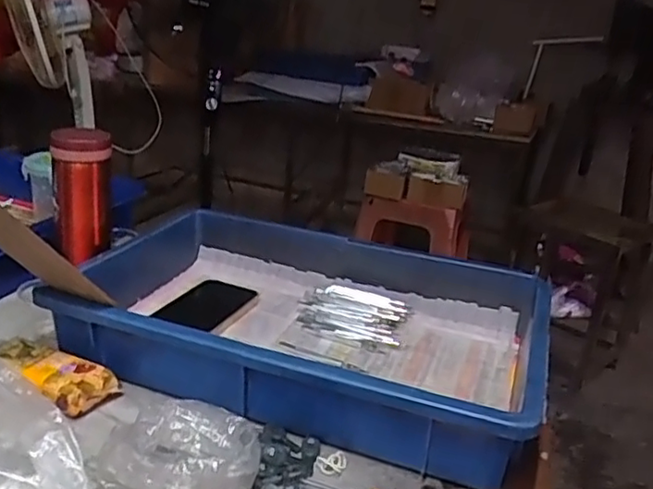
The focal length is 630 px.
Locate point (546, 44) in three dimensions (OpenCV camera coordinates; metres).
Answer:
(0.579, -0.528, 1.703)

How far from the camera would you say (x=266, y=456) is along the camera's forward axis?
0.46 m

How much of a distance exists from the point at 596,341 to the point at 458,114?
0.77 m

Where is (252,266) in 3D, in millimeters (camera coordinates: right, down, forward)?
(-91, 27, 766)

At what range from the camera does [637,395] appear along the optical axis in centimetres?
163.6

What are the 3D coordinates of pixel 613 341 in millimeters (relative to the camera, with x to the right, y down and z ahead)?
(804, 273, 1816)

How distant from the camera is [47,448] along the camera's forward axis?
37.4 centimetres

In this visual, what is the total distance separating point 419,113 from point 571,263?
652 millimetres

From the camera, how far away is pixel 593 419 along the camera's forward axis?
1582 mm

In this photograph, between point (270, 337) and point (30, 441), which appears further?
point (270, 337)

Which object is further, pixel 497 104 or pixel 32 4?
pixel 497 104

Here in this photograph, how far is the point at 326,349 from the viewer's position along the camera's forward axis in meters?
0.62

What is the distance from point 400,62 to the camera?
1.98 meters

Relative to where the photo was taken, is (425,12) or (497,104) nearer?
(497,104)

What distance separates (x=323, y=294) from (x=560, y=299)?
1.48 meters

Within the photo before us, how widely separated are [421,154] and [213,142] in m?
0.81

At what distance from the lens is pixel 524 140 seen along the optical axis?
1.77 m

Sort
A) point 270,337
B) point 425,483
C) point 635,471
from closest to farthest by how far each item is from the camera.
point 425,483 → point 270,337 → point 635,471

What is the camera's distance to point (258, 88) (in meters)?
1.98

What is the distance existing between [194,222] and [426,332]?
309 mm

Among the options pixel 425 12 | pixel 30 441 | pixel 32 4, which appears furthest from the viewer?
pixel 425 12

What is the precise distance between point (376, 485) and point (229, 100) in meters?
1.73

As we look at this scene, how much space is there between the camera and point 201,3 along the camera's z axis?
1666 mm
